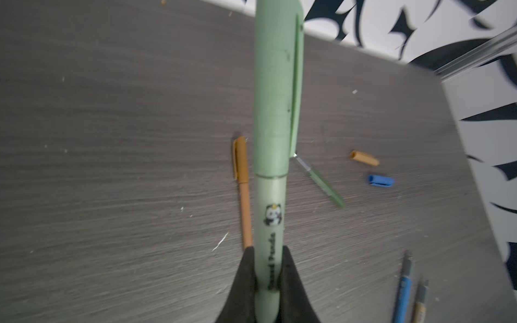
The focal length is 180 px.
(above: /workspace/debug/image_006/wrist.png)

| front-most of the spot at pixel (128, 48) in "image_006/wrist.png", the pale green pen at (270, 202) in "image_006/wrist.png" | The pale green pen at (270, 202) in "image_006/wrist.png". |
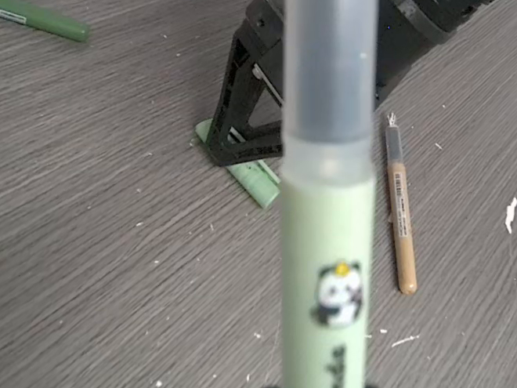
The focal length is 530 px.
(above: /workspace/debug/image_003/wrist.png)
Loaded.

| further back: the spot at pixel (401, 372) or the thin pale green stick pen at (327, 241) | The spot at pixel (401, 372). |
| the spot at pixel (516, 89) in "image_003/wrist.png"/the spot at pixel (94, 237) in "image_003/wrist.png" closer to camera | The spot at pixel (94, 237) in "image_003/wrist.png". |
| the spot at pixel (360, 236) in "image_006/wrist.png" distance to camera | 29.2 centimetres. |
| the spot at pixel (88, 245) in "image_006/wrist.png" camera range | 17.8 centimetres. |
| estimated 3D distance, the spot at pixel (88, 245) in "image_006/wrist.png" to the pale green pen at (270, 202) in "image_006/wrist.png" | 20.8 centimetres. |
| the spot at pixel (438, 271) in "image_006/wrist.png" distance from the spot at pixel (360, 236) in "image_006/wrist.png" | 19.9 centimetres. |
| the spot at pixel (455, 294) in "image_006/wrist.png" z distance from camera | 34.2 centimetres. |
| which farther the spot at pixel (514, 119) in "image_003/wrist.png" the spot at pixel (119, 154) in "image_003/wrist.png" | The spot at pixel (514, 119) in "image_003/wrist.png". |
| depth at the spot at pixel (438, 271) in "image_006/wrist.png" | 34.0 centimetres. |
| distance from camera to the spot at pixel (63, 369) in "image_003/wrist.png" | 23.0 centimetres. |
